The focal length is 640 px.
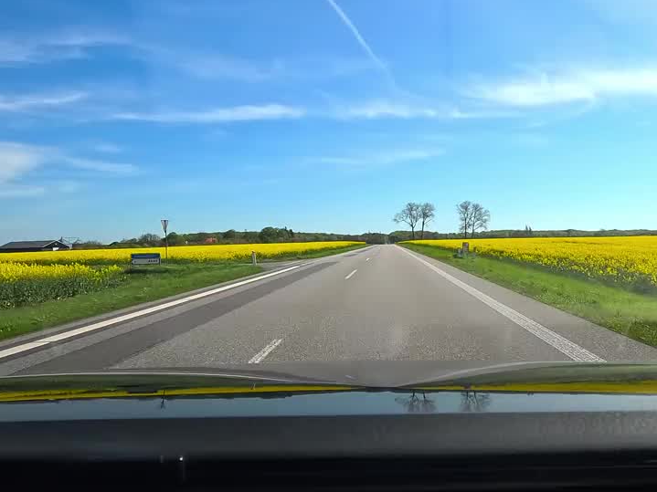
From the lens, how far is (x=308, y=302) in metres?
14.1

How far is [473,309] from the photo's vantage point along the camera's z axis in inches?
469

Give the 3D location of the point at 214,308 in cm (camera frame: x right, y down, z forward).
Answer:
(-231, 129, 1371)

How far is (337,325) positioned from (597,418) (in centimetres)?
835

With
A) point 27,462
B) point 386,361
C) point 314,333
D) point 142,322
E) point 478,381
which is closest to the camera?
point 27,462

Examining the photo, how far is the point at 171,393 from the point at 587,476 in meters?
1.87

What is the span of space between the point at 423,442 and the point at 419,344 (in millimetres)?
6249

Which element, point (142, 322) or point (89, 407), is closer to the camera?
point (89, 407)

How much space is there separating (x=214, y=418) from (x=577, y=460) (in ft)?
3.94

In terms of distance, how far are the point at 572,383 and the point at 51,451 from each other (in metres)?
2.19

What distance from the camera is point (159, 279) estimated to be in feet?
80.4

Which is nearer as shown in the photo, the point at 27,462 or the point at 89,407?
the point at 27,462

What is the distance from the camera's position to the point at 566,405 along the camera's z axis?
2303 mm

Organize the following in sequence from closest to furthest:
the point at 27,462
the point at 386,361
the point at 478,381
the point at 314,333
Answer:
the point at 27,462 < the point at 478,381 < the point at 386,361 < the point at 314,333

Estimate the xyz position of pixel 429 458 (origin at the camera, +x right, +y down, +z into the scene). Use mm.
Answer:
(308, 644, 1900)

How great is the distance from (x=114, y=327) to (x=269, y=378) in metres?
8.20

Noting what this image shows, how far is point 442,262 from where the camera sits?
35916 mm

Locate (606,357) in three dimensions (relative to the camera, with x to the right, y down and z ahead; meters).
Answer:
(3.14, 1.27, 6.86)

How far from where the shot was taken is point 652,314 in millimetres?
10359

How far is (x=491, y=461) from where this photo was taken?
1.88m

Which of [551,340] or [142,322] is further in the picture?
[142,322]

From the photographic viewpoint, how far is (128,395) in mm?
3012

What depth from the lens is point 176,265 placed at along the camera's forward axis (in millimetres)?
40624
